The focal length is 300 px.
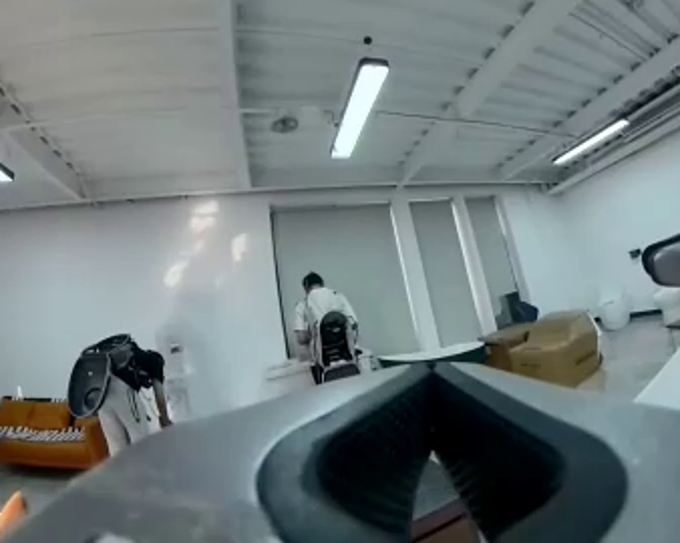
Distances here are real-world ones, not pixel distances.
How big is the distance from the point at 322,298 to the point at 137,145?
7.101 ft

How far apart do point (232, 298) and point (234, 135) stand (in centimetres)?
168.1

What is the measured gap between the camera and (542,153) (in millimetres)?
2988

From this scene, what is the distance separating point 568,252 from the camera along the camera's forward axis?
13.327 ft

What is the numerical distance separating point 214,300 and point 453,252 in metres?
2.928

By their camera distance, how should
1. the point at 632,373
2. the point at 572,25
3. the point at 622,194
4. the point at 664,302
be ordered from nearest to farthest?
the point at 572,25 < the point at 632,373 < the point at 664,302 < the point at 622,194

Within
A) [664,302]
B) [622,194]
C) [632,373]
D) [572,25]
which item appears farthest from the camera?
[622,194]

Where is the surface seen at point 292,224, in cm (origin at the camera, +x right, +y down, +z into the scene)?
(-56.3, -54.2, 361.1)

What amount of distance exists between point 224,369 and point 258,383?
0.364m

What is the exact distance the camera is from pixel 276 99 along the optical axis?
2.132 metres

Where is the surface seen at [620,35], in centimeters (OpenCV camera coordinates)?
(211.4, -179.0, 123.1)

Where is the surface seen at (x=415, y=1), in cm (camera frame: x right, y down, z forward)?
(35.0, -152.6, 126.0)

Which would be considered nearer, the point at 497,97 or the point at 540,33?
the point at 540,33

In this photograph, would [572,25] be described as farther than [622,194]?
No

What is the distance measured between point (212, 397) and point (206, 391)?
0.270 feet

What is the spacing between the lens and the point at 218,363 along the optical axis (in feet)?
10.278

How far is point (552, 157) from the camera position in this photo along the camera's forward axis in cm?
338.6

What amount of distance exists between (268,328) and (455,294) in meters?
2.296

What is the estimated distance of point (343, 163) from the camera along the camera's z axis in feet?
11.019

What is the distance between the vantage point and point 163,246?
3185mm

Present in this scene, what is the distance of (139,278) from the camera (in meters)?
3.085

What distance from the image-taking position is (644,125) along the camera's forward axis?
223.3 centimetres

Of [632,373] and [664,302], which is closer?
[632,373]
